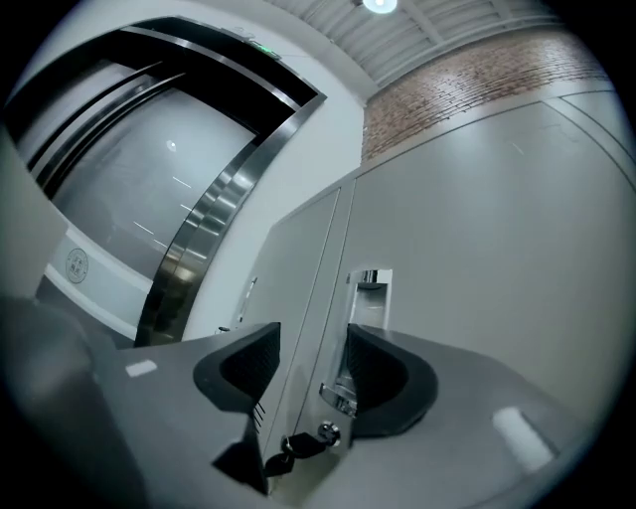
camera to the shiny handle at pixel [371, 292] distance pls
Report lengths in centimeters. Tell me briefly. The shiny handle at pixel [371, 292] sits about 12.0 centimetres away.
